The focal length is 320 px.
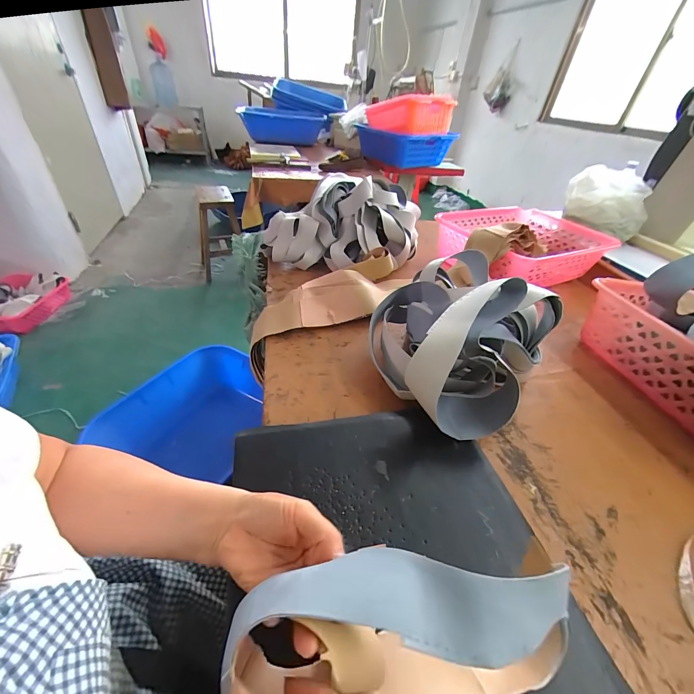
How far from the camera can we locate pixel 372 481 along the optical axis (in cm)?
37.1

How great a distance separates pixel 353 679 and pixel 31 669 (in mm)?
168

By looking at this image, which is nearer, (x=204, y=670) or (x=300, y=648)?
(x=300, y=648)

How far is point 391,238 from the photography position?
0.790m

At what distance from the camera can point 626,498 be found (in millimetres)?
399

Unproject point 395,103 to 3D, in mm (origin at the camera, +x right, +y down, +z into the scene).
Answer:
(209, -1049, 1367)

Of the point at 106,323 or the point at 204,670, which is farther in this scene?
the point at 106,323

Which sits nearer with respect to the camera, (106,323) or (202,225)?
(106,323)

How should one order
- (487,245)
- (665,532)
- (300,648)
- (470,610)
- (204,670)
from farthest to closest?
1. (487,245)
2. (665,532)
3. (204,670)
4. (470,610)
5. (300,648)

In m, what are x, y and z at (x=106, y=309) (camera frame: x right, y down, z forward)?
(-1.273, -0.197, 1.677)

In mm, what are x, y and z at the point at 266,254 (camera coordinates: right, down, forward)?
(-212, -243, 832)

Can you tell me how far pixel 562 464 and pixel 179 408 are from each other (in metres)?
1.253

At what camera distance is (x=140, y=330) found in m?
1.616

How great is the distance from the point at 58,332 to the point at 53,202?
2.150 ft

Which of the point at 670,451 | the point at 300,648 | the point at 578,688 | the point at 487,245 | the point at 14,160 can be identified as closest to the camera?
the point at 300,648

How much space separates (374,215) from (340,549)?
0.725 meters

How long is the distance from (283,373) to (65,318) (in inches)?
65.65

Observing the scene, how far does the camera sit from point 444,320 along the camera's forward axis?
0.420 metres

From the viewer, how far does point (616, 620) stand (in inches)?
11.99

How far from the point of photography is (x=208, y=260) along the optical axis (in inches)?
74.51

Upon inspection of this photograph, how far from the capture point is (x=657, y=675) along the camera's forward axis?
277mm

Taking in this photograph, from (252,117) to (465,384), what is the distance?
6.761ft

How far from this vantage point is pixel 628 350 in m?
0.548
